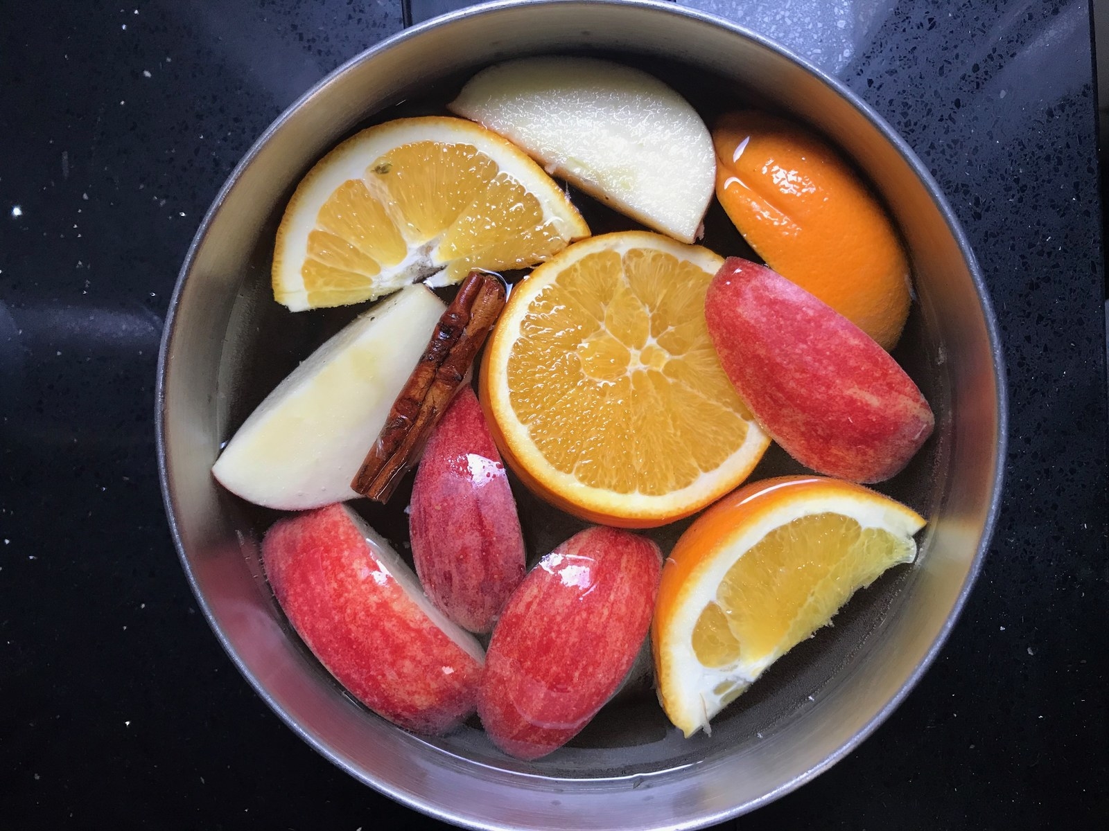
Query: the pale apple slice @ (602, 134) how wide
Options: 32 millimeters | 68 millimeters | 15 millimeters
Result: 32 millimeters
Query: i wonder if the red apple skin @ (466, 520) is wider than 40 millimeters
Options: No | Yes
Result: No
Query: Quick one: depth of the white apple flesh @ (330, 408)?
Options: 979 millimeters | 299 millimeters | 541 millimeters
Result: 299 millimeters
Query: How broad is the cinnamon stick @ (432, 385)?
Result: 11 millimeters
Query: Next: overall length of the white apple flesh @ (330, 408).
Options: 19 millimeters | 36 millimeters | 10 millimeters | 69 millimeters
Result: 69 millimeters
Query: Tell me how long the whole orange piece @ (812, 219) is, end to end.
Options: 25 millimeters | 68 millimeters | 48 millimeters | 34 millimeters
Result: 68 millimeters
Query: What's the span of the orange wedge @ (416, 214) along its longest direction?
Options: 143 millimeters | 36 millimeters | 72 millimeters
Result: 72 millimeters
